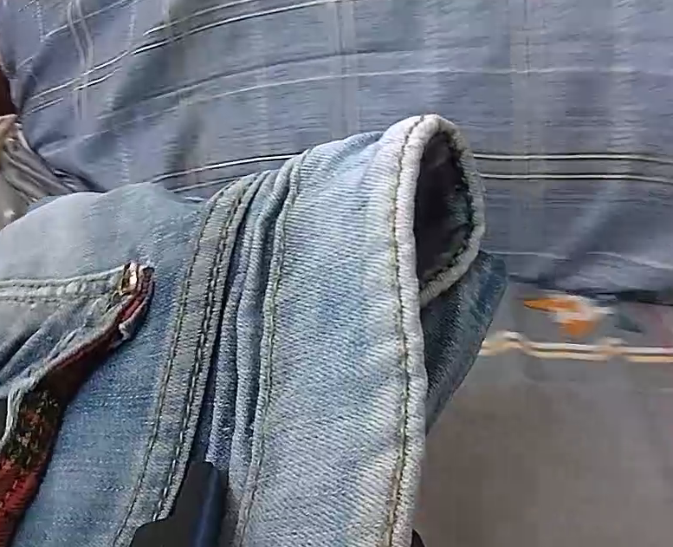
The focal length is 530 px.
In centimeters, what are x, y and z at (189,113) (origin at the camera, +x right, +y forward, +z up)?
(-13.7, 48.6, 15.7)

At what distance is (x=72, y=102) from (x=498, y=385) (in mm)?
512

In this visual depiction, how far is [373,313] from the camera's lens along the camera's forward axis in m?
0.087

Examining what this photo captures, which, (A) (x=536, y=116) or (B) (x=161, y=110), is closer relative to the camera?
(A) (x=536, y=116)

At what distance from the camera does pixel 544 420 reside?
31.2 cm

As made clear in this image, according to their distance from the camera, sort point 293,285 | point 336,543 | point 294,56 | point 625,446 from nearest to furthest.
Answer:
point 336,543
point 293,285
point 625,446
point 294,56

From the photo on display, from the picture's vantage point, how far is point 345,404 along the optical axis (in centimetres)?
8.4

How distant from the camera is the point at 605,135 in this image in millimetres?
374

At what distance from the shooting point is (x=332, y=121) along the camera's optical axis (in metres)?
0.452

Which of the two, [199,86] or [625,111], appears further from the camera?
[199,86]

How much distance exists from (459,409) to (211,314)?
261mm

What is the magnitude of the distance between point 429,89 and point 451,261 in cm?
34.3

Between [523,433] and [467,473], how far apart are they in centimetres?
4.7

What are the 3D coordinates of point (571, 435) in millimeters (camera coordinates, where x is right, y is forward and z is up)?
(149, 298, -95)

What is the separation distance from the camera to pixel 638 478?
262mm

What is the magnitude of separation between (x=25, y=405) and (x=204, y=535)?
6.5 centimetres

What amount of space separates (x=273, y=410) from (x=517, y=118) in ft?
1.232

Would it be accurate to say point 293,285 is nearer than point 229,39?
Yes

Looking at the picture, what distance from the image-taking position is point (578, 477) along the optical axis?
0.273 m

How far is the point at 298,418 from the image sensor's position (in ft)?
0.286

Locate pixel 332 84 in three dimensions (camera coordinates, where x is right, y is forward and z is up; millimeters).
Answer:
(-1, 443, 164)

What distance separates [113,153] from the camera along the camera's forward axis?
0.506 meters

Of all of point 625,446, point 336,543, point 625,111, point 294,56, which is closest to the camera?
point 336,543
